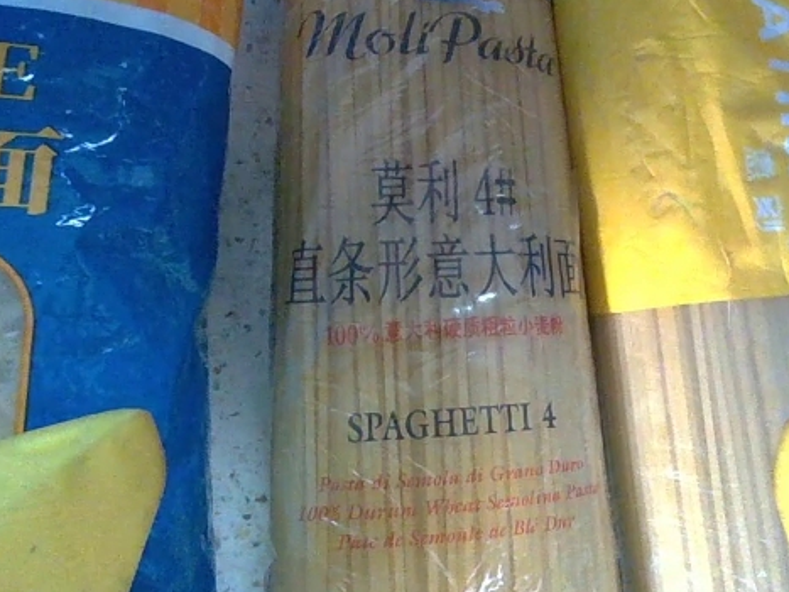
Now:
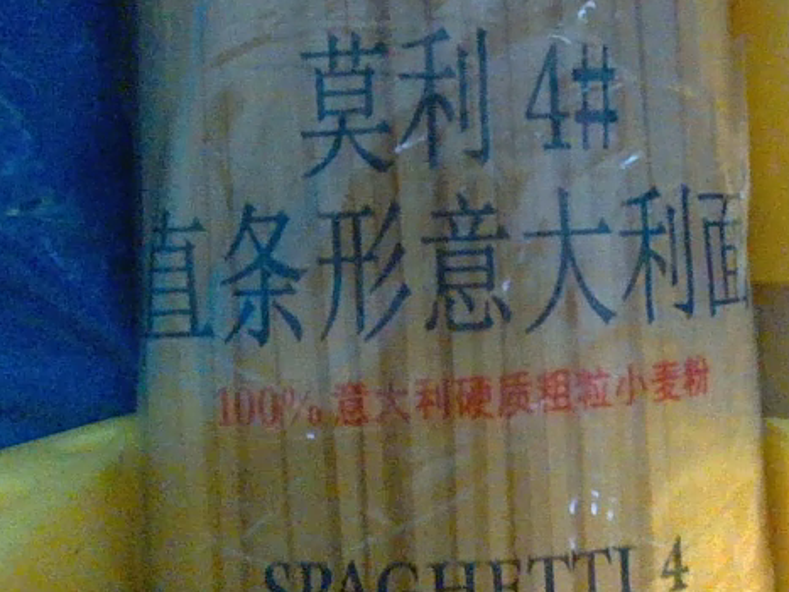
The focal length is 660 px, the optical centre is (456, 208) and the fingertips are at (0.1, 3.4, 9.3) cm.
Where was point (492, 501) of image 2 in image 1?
[460, 379]
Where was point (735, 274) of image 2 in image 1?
[573, 279]
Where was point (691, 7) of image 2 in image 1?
[549, 155]
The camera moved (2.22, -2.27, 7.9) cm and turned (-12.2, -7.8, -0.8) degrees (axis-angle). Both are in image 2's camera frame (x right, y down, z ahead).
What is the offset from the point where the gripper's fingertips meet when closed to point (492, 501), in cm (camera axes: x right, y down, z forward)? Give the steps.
Same point in image 1: (460, 379)
Lens distortion: small
Without the rotation = (460, 379) rotated by (12.2, 7.8, 0.8) degrees = (548, 236)
Shift in y = 236 − 501 = -265 px
Pixels from centre = 236 − 208 = 28 px
Depth = (focal length × move down − pixels from centre × move ahead) ÷ shift = (660 × (-2.27) − 28 × 7.9) ÷ (-265) = (-1498.2 − 221.2) ÷ (-265) = -1719.4 ÷ (-265) = 6.5 cm
Right of the camera = (x − centre x) × depth ÷ focal length = (492 − 456) × 6.5 ÷ 660 = 0.4 cm
Down from the camera = (y − centre y) × depth ÷ focal length = (501 − 208) × 6.5 ÷ 660 = 2.9 cm
From the fingertips = (right, down, depth) − fingertips = (0.4, 2.9, 6.5) − (0.1, 3.4, 9.3) = (0.3, -0.5, -2.8) cm
Is that point where the fingertips would close? maybe
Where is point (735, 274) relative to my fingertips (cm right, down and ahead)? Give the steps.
Same point in image 1: (573, 279)
Lens distortion: small
Without the rotation = (573, 279) rotated by (12.2, 7.8, 0.8) degrees = (669, 140)
Shift in y = 140 − 274 = -134 px
Pixels from centre = 140 − 208 = -68 px
Depth = (focal length × move down − pixels from centre × move ahead) ÷ shift = (660 × (-2.27) − (-68) × 7.9) ÷ (-134) = (-1498.2 − (-537.2)) ÷ (-134) = -961 ÷ (-134) = 7.2 cm
Right of the camera = (x − centre x) × depth ÷ focal length = (735 − 456) × 7.2 ÷ 660 = 3.0 cm
Down from the camera = (y − centre y) × depth ÷ focal length = (274 − 208) × 7.2 ÷ 660 = 0.7 cm
From the fingertips = (right, down, depth) − fingertips = (3.0, 0.7, 7.2) − (0.1, 3.4, 9.3) = (2.9, -2.7, -2.1) cm
Is that point where the fingertips would close? no
